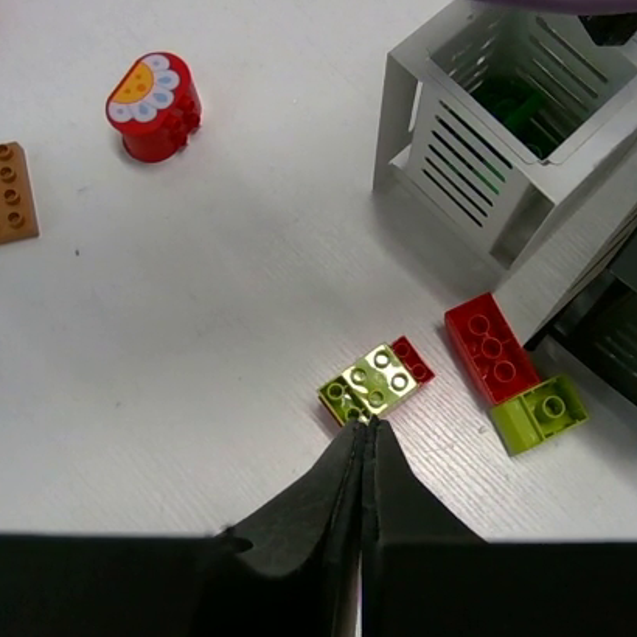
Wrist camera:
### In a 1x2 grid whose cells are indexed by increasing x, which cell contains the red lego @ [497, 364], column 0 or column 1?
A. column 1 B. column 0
A.

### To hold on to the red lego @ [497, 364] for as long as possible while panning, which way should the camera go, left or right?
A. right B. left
A.

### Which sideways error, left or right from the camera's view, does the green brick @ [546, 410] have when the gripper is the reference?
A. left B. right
B.

